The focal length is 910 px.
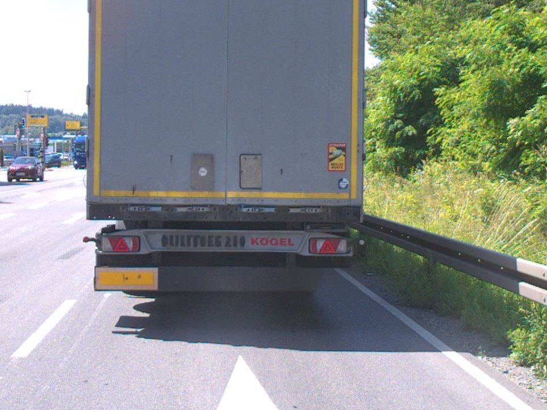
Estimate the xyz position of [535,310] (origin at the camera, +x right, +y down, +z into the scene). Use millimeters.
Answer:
(2323, 887, 8251)

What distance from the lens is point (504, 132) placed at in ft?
69.6

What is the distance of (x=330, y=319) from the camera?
8.87 metres

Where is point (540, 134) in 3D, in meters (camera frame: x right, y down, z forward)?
(5.89, -1.49, 20.41)

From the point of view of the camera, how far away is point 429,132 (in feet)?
99.1

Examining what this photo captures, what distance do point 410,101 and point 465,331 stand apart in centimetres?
2099

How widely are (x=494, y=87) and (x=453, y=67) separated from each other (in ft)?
29.1

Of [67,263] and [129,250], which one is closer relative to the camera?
[129,250]

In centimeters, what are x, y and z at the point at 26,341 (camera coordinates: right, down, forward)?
(-215, 113, 790)

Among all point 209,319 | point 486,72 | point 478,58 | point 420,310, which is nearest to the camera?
point 209,319

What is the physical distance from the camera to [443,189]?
2238cm

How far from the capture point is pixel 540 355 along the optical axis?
24.5 feet

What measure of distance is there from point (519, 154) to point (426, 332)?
13.9 m

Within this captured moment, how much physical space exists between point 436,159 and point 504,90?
7.73m

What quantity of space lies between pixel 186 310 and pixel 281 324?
1352mm

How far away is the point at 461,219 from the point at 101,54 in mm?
11428

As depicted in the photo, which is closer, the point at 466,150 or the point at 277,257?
the point at 277,257

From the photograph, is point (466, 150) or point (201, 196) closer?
point (201, 196)

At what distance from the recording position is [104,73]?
26.9 feet

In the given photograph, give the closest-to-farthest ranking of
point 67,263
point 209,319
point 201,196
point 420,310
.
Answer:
1. point 201,196
2. point 209,319
3. point 420,310
4. point 67,263

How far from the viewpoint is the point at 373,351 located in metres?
7.75

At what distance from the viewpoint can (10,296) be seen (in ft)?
34.3

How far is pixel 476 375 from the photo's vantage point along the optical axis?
23.2ft
